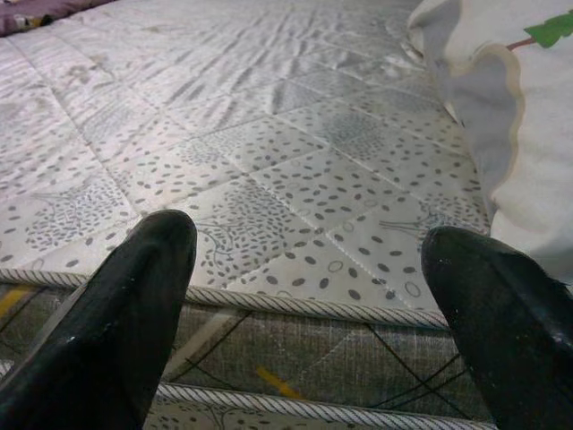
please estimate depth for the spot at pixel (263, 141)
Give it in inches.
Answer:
That's 15.6 inches.
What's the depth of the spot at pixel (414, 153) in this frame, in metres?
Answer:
The camera is 0.371 metres from the spot at pixel (414, 153).
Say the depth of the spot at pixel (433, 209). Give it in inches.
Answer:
Around 11.7 inches.
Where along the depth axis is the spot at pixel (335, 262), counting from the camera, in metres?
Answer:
About 0.250 metres from the camera.
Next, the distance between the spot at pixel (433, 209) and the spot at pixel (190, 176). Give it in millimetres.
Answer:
Roughly 219 millimetres.
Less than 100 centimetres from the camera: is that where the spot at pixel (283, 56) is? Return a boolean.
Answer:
true
